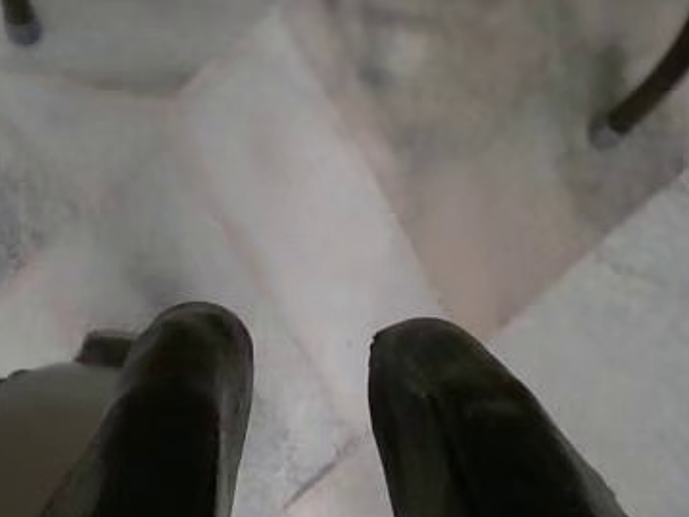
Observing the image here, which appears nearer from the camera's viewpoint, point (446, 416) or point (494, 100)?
point (446, 416)

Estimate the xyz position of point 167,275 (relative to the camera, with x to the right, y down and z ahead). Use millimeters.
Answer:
(-142, 14, 603)

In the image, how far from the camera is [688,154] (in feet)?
2.190

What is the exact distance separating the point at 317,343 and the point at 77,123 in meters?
0.260

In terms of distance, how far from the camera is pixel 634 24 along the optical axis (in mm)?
653

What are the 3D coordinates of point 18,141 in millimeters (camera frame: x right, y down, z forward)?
(-259, -93, 594)

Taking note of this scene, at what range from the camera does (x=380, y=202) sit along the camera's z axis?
63.9cm

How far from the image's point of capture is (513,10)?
641 millimetres

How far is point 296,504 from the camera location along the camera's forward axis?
63.9 cm

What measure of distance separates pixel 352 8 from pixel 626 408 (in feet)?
1.350

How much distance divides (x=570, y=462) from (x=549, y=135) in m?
0.616

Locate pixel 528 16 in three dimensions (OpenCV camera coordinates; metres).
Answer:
(0.146, -0.194, 0.643)

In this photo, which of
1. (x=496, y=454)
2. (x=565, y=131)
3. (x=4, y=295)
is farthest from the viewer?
(x=565, y=131)

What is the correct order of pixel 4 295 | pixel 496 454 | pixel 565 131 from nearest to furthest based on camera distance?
pixel 496 454 → pixel 4 295 → pixel 565 131

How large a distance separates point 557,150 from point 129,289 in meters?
0.367

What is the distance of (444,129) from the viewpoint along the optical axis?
64.3 centimetres

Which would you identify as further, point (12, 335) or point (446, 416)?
point (12, 335)

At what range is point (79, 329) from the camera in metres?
0.605

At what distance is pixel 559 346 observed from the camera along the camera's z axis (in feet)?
2.199

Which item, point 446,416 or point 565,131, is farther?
point 565,131

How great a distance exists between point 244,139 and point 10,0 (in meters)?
0.202

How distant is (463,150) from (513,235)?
8.2 cm

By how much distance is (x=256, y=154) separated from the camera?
62.2 centimetres
